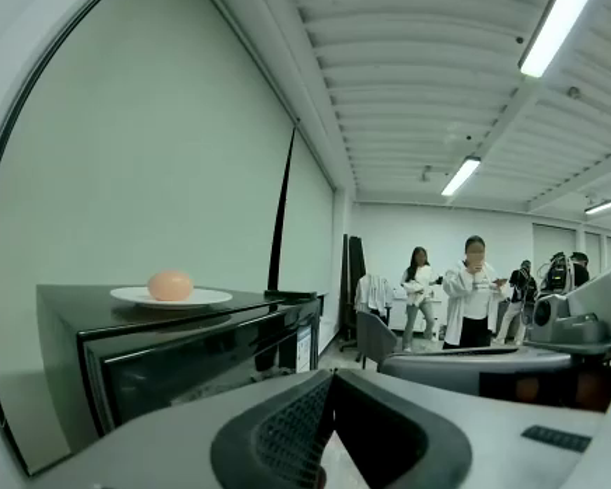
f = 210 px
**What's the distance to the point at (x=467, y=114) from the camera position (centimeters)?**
Roughly 174.3 centimeters from the viewpoint.

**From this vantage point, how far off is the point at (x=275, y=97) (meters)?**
Roughly 1.629 meters.

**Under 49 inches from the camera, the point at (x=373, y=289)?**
No.

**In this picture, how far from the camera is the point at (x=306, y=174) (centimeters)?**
The camera is 239.2 centimeters from the point at (x=306, y=174).

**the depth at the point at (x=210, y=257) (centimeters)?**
The point at (x=210, y=257) sits about 114.4 centimeters away.

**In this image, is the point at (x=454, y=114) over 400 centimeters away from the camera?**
No.

